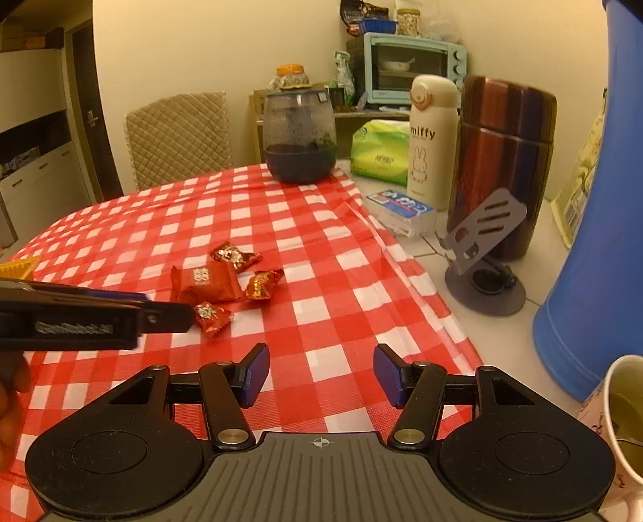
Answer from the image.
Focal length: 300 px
Question: depth of the point at (576,308)
Answer: 0.16 metres.

Question: How much distance separates the camera from the larger red packet located at (205,283)?
Answer: 0.26 metres.

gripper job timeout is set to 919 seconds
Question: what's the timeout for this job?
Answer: 919 seconds

Question: depth from camera for the point at (513,351)
Answer: 0.20 metres.

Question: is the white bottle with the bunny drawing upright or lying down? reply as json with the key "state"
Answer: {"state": "upright"}

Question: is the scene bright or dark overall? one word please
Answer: bright

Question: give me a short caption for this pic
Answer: wrapped snacks on a checkered tablecloth

